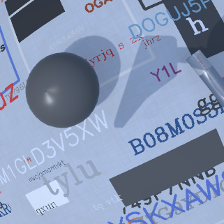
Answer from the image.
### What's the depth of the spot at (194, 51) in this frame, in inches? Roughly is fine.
7 inches.

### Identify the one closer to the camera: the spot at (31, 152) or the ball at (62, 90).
The ball at (62, 90).

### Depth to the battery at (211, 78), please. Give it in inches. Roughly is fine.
6 inches.

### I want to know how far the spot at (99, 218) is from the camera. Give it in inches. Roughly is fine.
8 inches.

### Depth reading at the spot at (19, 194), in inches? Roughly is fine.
9 inches.

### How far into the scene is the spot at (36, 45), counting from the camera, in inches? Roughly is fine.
8 inches.

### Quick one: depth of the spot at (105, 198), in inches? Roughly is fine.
8 inches.

